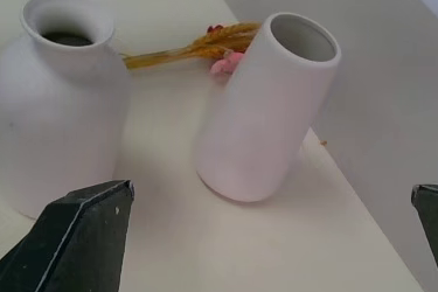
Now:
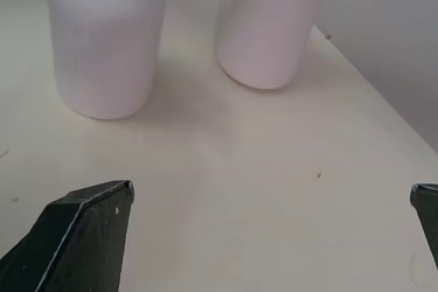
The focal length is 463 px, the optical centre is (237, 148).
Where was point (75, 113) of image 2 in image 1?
[17, 211]
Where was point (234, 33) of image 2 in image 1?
[216, 137]
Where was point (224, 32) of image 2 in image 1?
[207, 132]
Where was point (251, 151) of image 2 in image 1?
[217, 276]
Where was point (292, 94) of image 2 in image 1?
[276, 207]
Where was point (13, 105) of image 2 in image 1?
out of view
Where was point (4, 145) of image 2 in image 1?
out of view
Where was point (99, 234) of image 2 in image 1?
on the gripper
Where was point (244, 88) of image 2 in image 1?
[222, 195]
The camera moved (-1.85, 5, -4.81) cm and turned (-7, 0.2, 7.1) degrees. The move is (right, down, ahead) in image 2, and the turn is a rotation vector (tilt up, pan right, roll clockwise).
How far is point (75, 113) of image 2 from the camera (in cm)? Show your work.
Same point in image 1: (17, 211)
Lens distortion: small
Without the rotation = (17, 211) rotated by (7, -0.2, -7.1) degrees = (24, 181)
Parallax in y = 181 - 113 = 68 px
Pixels from centre = 181 - 148 = 33 px
Depth = (focal length × move down - pixels from centre × move ahead) / parallax = (463 × 5 - 33 × (-4.81)) / 68 = (2315 - (-158.73)) / 68 = 2473.73 / 68 = 36.4 cm
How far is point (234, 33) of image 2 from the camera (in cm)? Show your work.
Same point in image 1: (216, 137)
Lens distortion: small
Without the rotation = (216, 137) rotated by (7, -0.2, -7.1) degrees = (209, 83)
Parallax in y = 83 - 33 = 50 px
Pixels from centre = 83 - 148 = -65 px
Depth = (focal length × move down - pixels from centre × move ahead) / parallax = (463 × 5 - (-65) × (-4.81)) / 50 = (2315 - 312.65) / 50 = 2002.35 / 50 = 40.0 cm
